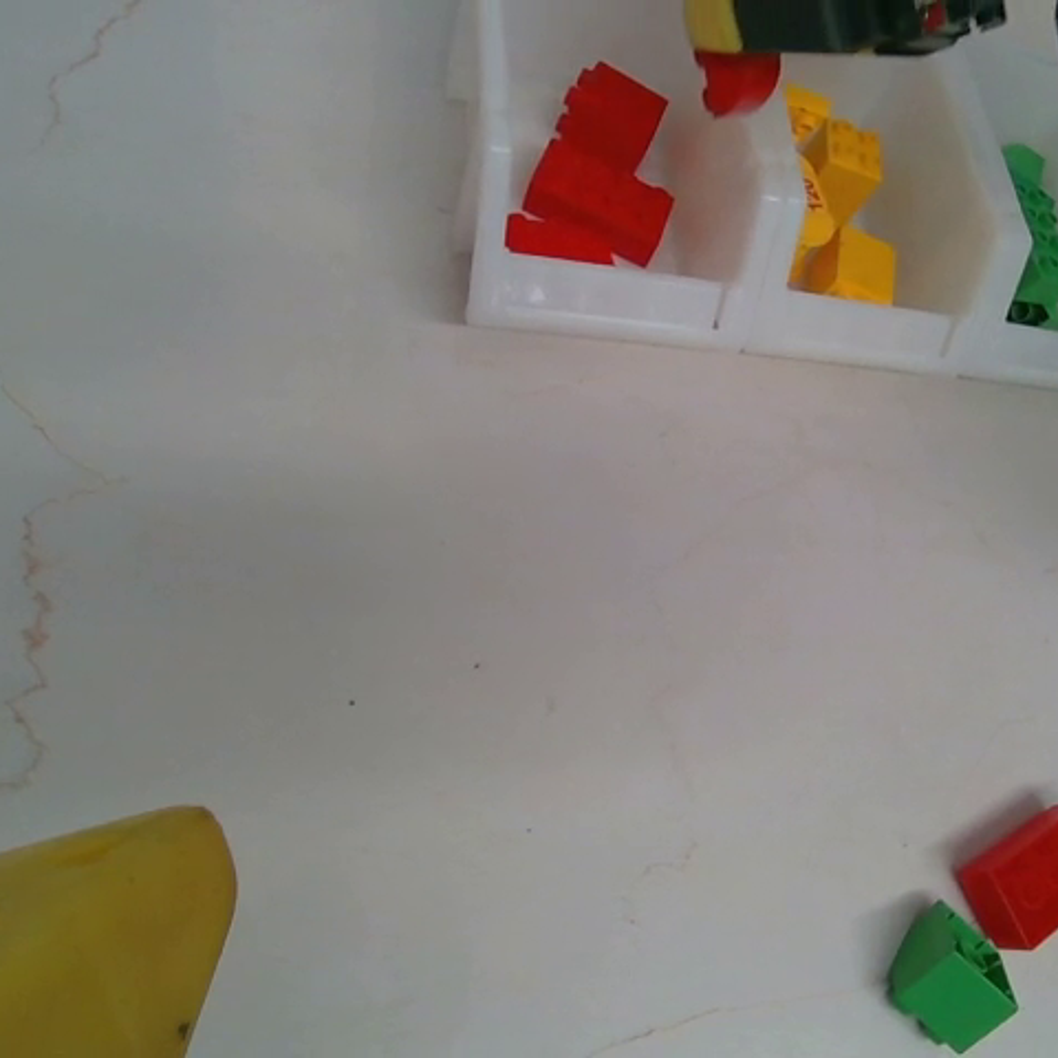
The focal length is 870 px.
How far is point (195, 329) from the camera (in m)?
0.322
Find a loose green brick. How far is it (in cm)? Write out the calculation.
Position in the image: (955, 977)
Edges: (913, 1016), (988, 942)
Apparent size = sqrt((988 - 913)^2 + (1016 - 942)^2) = 105 px
True size ≈ 3.9 cm
Distance from the camera = focal length * true size / apparent size = 870 * 3.9 / 105 = 32.3 cm
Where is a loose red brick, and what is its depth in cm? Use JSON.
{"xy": [1032, 871], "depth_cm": 33.4}
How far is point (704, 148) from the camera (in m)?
0.395
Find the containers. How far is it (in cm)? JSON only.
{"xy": [823, 331], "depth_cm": 38.5}
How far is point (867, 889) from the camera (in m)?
0.331
